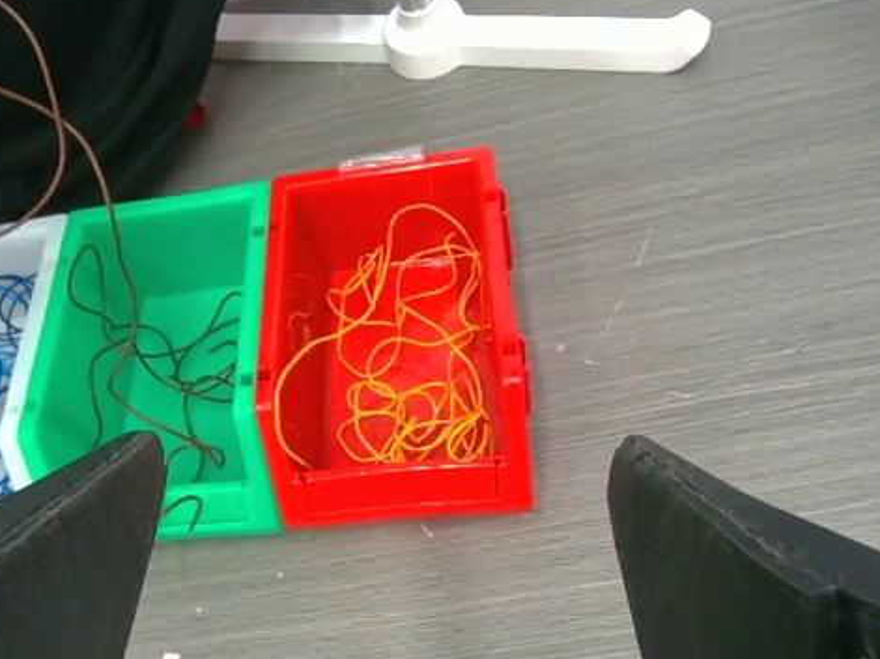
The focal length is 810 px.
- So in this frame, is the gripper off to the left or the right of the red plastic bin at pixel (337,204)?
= right
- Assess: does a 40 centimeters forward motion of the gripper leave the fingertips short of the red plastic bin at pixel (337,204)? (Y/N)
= N
